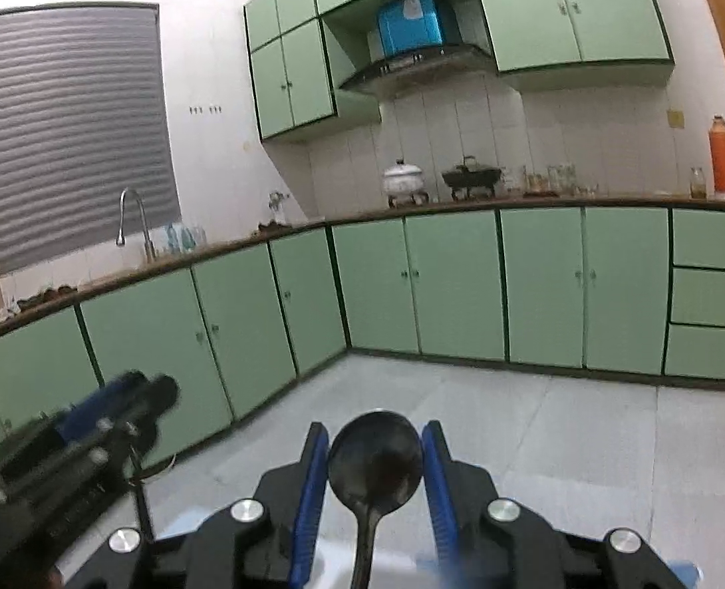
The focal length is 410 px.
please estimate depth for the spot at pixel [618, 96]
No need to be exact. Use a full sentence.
The scene depth at the spot at pixel [618, 96] is 5 feet.

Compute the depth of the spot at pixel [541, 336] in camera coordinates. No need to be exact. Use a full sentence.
The picture puts the spot at pixel [541, 336] at a depth of 6 feet.

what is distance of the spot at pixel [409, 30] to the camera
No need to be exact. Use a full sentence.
The spot at pixel [409, 30] is at a depth of 6 feet.

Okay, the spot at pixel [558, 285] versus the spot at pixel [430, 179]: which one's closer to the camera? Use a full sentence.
Of the spot at pixel [558, 285] and the spot at pixel [430, 179], the lower depth value goes to the spot at pixel [558, 285].

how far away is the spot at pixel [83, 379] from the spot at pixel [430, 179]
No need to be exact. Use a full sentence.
A string stretched from the spot at pixel [430, 179] to the spot at pixel [83, 379] would measure 7 feet.

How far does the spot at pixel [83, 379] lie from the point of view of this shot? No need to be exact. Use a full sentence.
The distance from the camera to the spot at pixel [83, 379] comes out to 4 feet.

